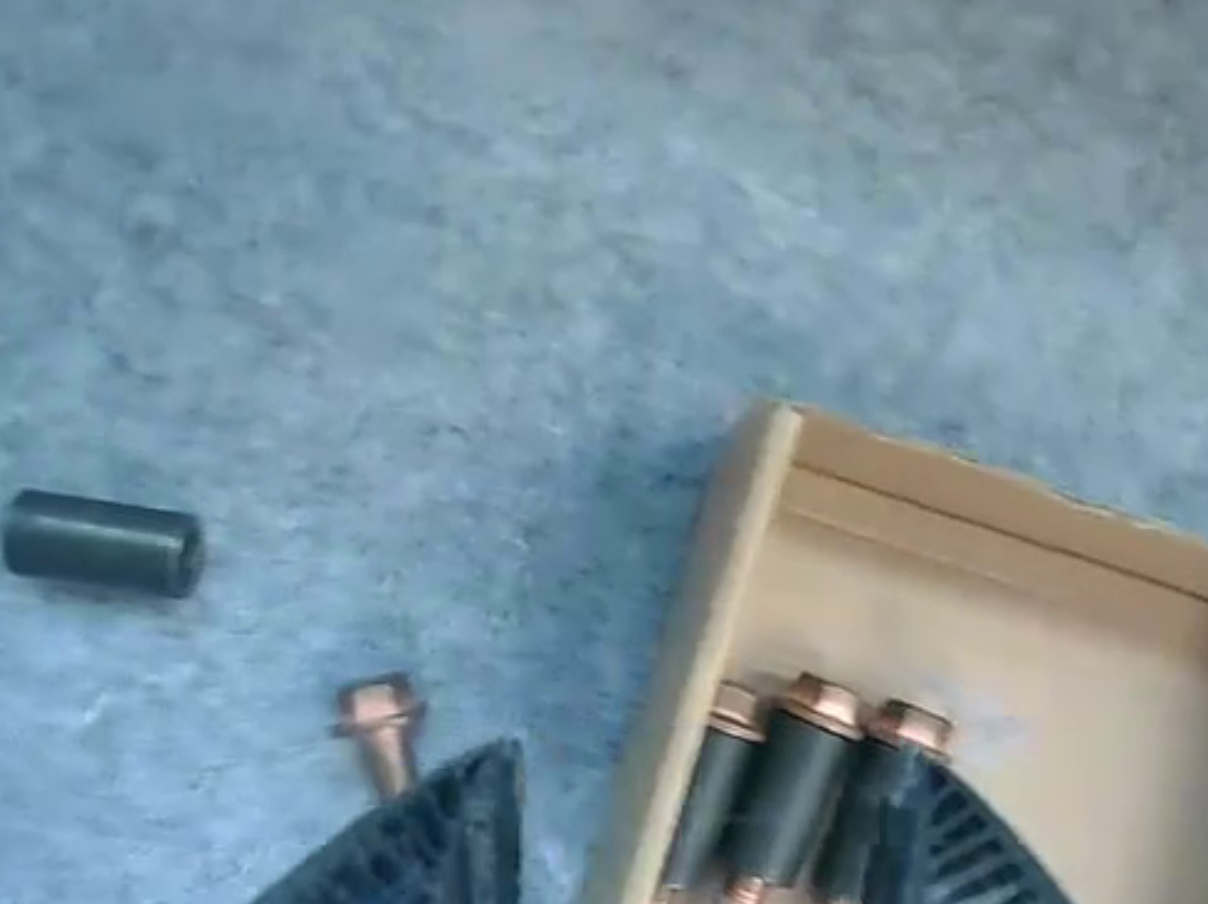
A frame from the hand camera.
(1) With x growing to the right, is centre_x minus the cardboard box at column 1179, row 685's x less than zero?
Solution: Yes
(2) Viewed in portrait after an anticlockwise quarter-turn, does the cardboard box at column 1179, row 685 lie toward the top or bottom?
Solution: Top
